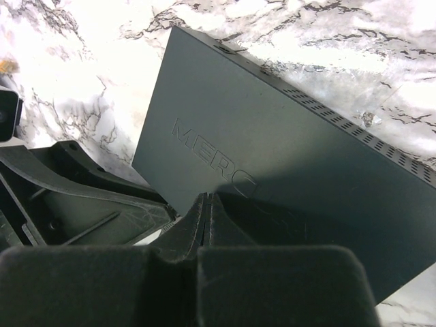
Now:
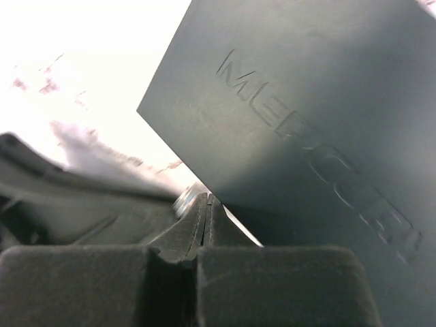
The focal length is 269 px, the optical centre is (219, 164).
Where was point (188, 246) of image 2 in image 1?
on the gripper
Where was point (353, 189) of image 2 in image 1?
[264, 194]
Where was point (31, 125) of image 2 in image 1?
hidden
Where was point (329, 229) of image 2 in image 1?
[254, 227]
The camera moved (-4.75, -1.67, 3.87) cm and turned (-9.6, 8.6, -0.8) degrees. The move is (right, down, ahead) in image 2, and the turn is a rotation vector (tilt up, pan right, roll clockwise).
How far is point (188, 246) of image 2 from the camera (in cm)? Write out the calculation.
Same point in image 1: it moves with the camera, so can't triangulate
Depth by eye ≈ 7.8 cm
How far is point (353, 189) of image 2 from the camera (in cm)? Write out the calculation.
Same point in image 1: (264, 194)
Lens distortion: small
With the camera's turn undone = (264, 194) rotated by (9.6, -8.6, 0.8) degrees = (223, 149)
Parallax in x = 223 - 353 = -130 px
Pixels from centre = 223 - 219 = 4 px
Depth = (focal length · move right - pixels from centre · move ahead) / parallax = (269 · (-4.75) - 4 · 3.87) / (-130) = (-1277.75 - 15.48) / (-130) = -1293.23 / (-130) = 9.9 cm
